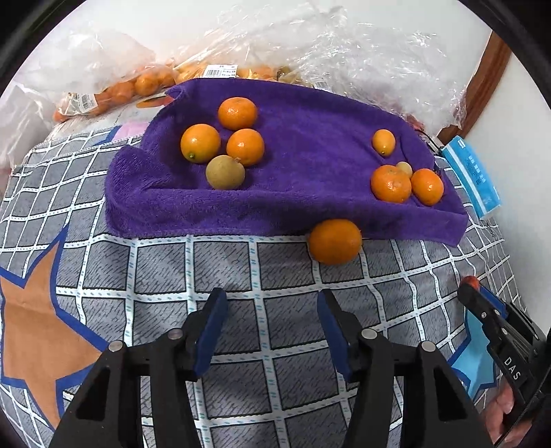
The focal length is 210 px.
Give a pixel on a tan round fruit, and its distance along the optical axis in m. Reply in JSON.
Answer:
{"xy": [225, 171], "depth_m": 0.140}

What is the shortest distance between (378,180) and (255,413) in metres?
0.205

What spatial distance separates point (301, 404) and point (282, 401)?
0.012 metres

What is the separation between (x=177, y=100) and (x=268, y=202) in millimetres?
127

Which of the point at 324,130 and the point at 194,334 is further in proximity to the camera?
the point at 324,130

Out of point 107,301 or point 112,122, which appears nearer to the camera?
point 107,301

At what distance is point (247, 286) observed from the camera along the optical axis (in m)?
0.129

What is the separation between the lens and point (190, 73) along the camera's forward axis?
23.7 cm

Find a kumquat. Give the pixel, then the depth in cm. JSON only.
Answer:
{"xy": [383, 142], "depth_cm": 21.8}

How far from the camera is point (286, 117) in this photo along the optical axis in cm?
23.1

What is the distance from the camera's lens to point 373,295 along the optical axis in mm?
139

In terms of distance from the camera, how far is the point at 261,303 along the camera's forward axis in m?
0.125

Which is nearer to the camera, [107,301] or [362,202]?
[107,301]

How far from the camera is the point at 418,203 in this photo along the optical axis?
0.200 meters

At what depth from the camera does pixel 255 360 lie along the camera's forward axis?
0.106 meters

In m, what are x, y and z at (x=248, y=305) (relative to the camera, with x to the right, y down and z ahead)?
(-0.014, 0.039, 0.123)

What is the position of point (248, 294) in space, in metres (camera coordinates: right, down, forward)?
(-0.014, 0.034, 0.126)

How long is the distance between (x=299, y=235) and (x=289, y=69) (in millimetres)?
290

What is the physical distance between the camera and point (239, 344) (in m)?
0.110

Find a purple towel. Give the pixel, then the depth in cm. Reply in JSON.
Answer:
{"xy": [310, 207], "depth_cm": 13.0}
